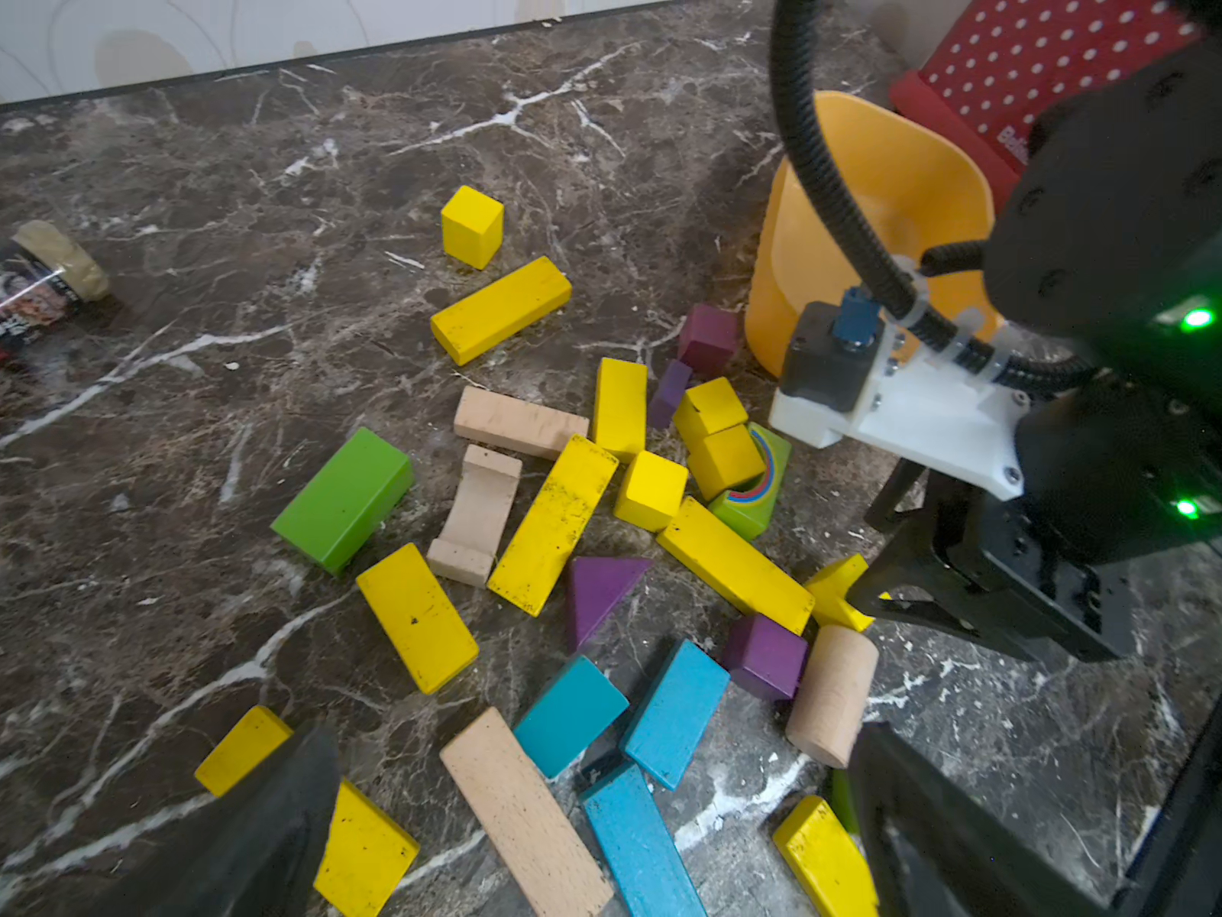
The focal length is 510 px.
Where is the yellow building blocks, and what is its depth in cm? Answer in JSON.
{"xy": [553, 525], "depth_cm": 26.8}
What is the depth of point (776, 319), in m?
0.323
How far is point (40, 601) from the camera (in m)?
0.227
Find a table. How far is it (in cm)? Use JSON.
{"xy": [106, 517], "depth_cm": 24.5}
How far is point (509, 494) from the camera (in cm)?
27.4
